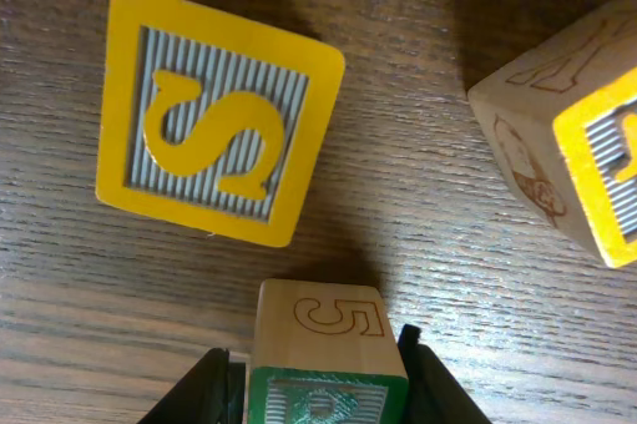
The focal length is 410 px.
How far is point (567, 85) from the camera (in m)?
0.060
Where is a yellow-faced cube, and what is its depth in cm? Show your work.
Location: (222, 85)
Endpoints: (104, 92), (319, 146)
Span in pixels = sqrt((319 - 104)^2 + (146 - 92)^2) = 222 px
Physical span: about 3.0 cm
Depth = focal length * physical span / span in pixels = 410 * 3.0 / 222 = 5.5 cm
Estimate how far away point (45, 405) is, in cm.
12.2
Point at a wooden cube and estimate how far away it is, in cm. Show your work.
Location: (329, 382)
Endpoints: (252, 363), (405, 373)
Span in pixels = sqrt((405 - 252)^2 + (373 - 363)^2) = 153 px
Physical span: about 2.8 cm
Depth = focal length * physical span / span in pixels = 410 * 2.8 / 153 = 7.5 cm
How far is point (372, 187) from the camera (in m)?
0.094
